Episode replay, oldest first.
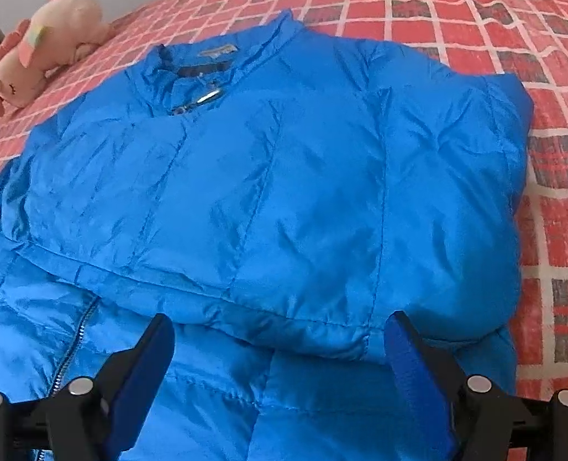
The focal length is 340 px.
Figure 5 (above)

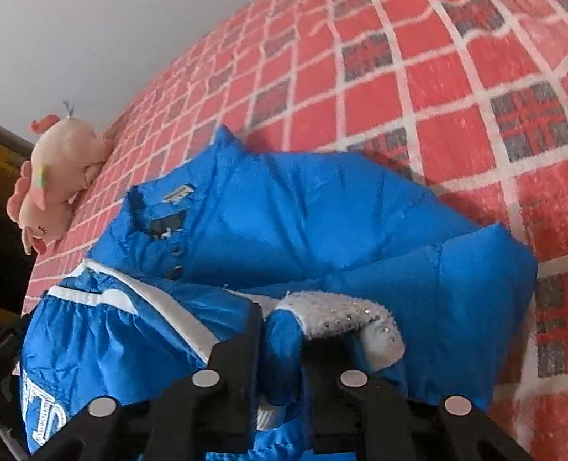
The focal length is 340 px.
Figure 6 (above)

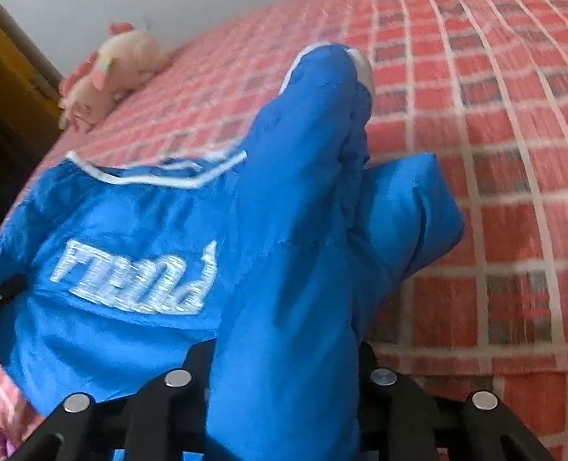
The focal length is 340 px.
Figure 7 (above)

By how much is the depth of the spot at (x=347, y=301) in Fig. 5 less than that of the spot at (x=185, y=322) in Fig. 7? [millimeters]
64 mm.

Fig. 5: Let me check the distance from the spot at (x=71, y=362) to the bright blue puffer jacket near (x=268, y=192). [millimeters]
156 mm.

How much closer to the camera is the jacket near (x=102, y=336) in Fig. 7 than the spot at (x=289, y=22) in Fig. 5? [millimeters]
68 mm.

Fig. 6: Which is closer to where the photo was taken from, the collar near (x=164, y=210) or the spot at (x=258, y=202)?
The spot at (x=258, y=202).

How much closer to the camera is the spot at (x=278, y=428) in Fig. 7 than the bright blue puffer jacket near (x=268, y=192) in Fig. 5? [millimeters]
117 mm.

